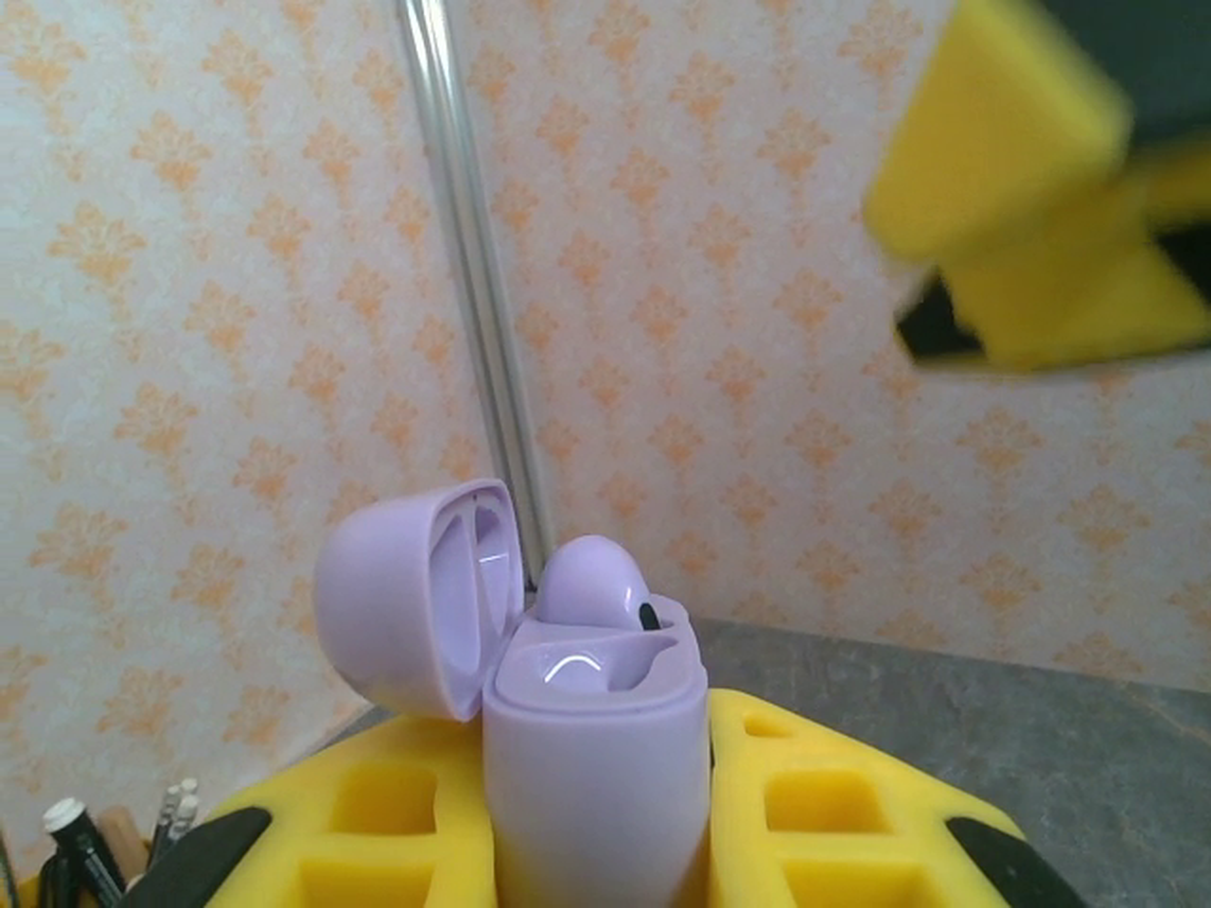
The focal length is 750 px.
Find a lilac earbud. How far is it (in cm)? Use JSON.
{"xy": [593, 574], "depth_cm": 8.1}
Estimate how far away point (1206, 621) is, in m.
0.541
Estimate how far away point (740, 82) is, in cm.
59.4
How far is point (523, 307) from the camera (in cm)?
77.9
